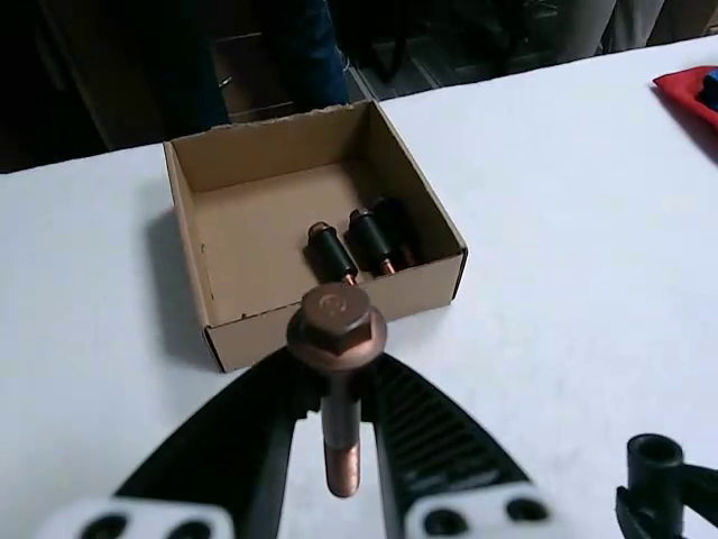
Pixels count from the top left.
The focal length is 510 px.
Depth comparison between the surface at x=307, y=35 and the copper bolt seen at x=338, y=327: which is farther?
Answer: the surface at x=307, y=35
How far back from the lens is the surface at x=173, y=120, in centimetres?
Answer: 105.4 centimetres
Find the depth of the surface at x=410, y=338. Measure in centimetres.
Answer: 30.9 centimetres
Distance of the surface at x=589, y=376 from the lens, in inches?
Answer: 11.6 inches
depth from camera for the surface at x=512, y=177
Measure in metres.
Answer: 0.401 metres
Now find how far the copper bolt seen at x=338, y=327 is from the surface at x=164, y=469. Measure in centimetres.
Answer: 4.5 centimetres
